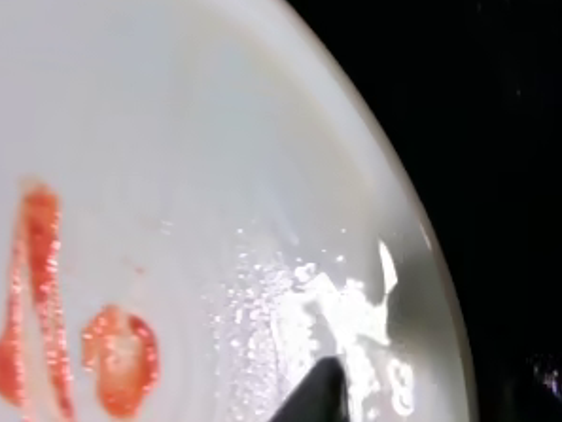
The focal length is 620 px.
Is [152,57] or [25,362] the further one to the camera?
[25,362]

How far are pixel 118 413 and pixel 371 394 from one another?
0.060 metres

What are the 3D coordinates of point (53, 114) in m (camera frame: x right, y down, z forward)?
(-0.044, -0.019, 0.132)

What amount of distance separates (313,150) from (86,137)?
4.9 cm

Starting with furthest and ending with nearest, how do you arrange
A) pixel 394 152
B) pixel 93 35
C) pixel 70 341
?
pixel 70 341 → pixel 93 35 → pixel 394 152

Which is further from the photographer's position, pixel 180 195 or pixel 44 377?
pixel 44 377

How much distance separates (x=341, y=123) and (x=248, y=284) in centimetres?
3.7

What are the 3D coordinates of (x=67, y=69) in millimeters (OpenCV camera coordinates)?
(-40, -28, 127)

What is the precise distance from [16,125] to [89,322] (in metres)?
0.043

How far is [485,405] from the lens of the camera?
102 millimetres

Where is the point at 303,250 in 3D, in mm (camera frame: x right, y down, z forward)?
(5, 7, 112)

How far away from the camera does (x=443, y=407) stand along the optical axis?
10.6 centimetres

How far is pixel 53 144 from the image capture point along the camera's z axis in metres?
0.134

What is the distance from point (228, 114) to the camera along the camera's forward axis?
0.113 m

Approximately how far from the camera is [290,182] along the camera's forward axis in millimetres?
110

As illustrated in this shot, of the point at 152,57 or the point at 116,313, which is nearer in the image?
the point at 152,57

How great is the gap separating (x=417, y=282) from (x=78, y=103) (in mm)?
75

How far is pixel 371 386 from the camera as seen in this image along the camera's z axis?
0.365 ft

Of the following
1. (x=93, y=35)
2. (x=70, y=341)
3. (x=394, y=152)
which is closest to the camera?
(x=394, y=152)

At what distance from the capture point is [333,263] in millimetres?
109

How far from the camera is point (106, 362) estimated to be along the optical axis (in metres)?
0.141

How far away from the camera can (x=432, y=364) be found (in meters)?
0.104

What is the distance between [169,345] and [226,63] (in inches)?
2.30
